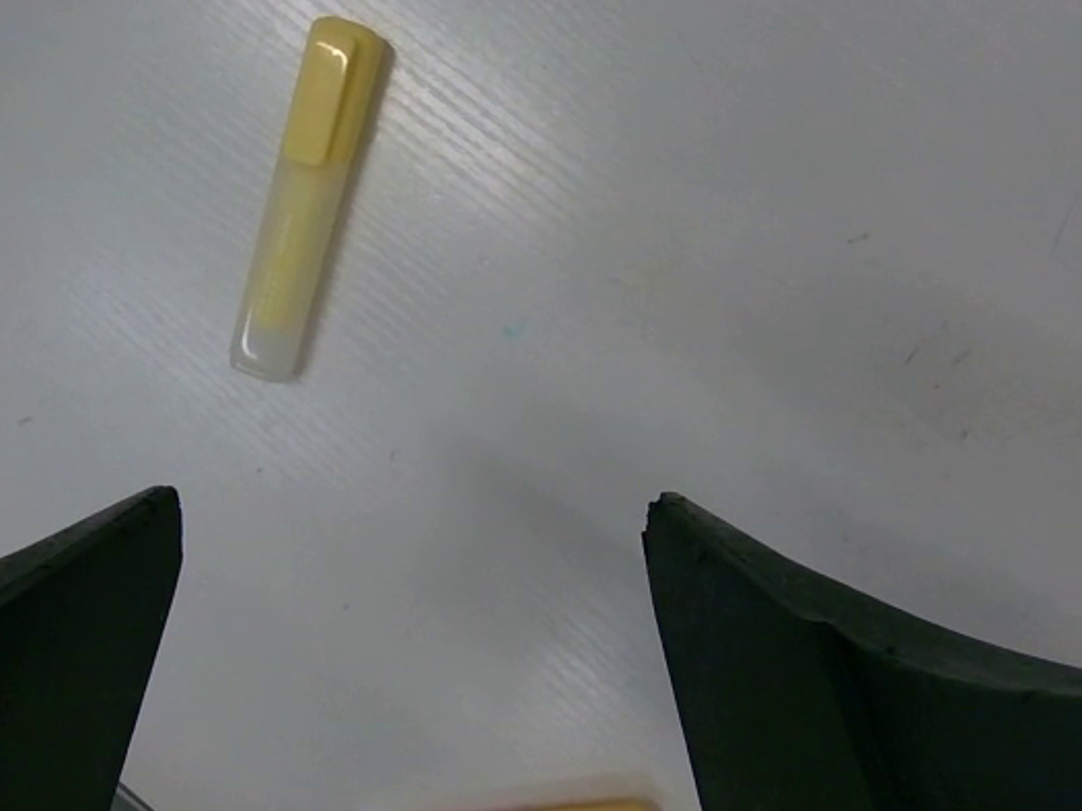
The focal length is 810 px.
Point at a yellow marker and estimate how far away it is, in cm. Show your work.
Location: (344, 54)
Endpoints: (260, 377), (352, 23)
Size in the image = √((352 − 260)² + (377 − 23)²) = 366 px
Physical size ≈ 11.7 cm
Depth = focal length × physical size / size in the image = 810 × 11.7 / 366 = 25.9 cm
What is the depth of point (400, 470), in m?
0.28
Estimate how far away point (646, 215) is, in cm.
24.9
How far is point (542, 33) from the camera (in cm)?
24.5
